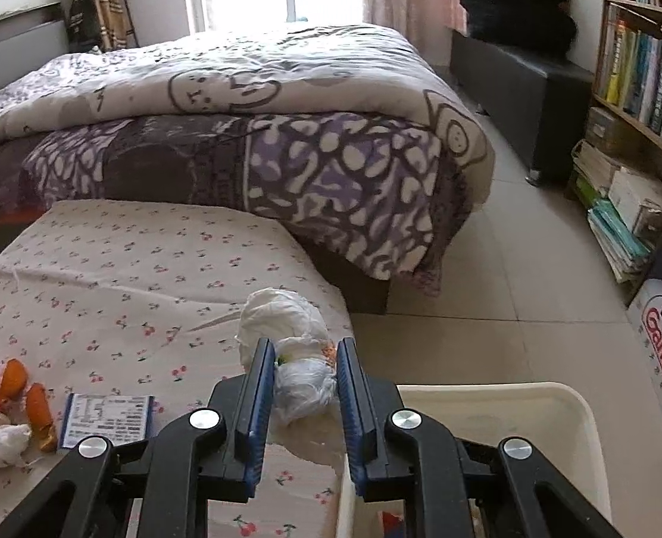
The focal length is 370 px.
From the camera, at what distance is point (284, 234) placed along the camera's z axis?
473 mm

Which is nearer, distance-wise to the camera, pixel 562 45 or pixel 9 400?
pixel 9 400

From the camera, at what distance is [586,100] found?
0.787 metres

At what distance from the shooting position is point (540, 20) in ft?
3.598

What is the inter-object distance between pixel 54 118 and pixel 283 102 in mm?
540

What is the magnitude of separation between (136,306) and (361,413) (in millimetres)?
339

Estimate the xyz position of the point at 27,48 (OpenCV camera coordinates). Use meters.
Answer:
(-1.696, -1.254, 1.244)

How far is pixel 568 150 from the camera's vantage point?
2.997 ft

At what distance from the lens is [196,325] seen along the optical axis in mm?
334

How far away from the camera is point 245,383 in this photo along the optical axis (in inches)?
3.64

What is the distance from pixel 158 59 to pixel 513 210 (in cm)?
125.4

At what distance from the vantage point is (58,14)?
1408mm

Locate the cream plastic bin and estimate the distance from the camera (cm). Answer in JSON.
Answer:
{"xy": [582, 425], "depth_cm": 24.8}

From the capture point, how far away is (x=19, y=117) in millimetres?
598

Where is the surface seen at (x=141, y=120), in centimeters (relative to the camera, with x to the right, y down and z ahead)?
(-33.4, -26.5, 55.3)

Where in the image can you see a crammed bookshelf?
(659,50)

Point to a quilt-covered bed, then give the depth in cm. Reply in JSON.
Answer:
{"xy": [201, 122], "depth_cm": 50.9}

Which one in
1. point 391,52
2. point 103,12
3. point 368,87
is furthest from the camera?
point 103,12

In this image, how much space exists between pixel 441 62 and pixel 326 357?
96.77 inches

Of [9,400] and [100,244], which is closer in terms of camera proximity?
[9,400]

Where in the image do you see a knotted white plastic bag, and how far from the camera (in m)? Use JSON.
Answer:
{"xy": [302, 384], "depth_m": 0.109}
